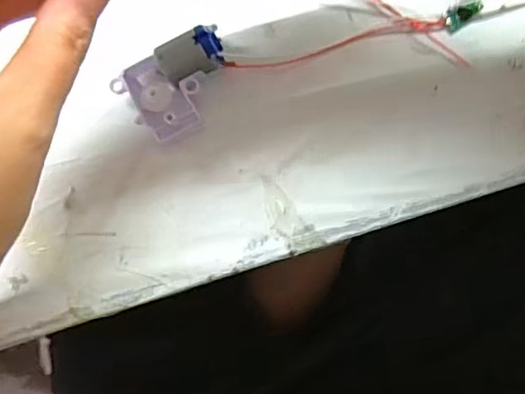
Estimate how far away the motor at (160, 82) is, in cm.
23.3
